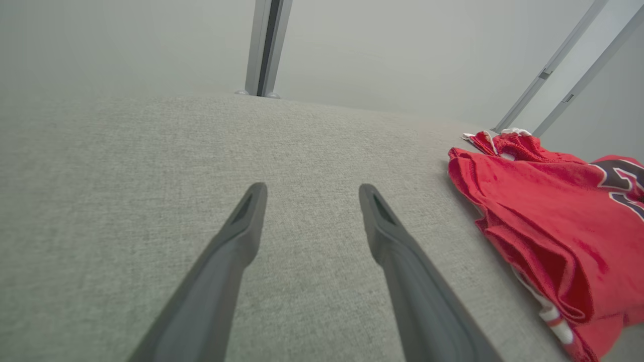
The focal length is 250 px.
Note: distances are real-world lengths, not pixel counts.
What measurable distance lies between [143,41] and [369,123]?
0.454 metres

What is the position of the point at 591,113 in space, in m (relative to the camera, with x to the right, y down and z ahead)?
(1.023, -0.211, 0.893)

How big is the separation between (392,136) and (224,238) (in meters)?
0.274

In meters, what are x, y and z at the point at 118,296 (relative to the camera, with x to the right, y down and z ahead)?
(-0.086, 0.054, 0.099)

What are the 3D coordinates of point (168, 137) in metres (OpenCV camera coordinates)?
(-0.121, -0.025, 0.190)

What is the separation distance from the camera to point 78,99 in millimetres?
202

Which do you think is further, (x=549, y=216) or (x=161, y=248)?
(x=549, y=216)

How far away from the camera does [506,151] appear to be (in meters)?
0.350

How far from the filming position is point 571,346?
135 millimetres

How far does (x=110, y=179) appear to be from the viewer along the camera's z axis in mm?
143

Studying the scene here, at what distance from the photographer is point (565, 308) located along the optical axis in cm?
14.2

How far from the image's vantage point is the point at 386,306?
0.435ft

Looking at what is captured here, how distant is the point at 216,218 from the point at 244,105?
0.566 feet

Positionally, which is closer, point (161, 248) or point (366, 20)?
point (161, 248)

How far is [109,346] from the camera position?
0.280 feet

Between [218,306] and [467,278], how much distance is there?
16.7cm

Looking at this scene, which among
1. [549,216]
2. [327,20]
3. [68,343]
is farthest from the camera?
[327,20]

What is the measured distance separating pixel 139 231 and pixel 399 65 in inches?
28.69

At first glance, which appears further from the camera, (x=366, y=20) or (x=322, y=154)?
(x=366, y=20)

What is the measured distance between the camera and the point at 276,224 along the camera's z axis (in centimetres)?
15.2

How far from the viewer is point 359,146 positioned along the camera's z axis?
0.264 metres

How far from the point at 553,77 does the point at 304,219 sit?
127.3 cm

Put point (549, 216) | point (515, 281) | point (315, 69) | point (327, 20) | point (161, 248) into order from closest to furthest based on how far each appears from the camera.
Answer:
point (161, 248) → point (515, 281) → point (549, 216) → point (327, 20) → point (315, 69)
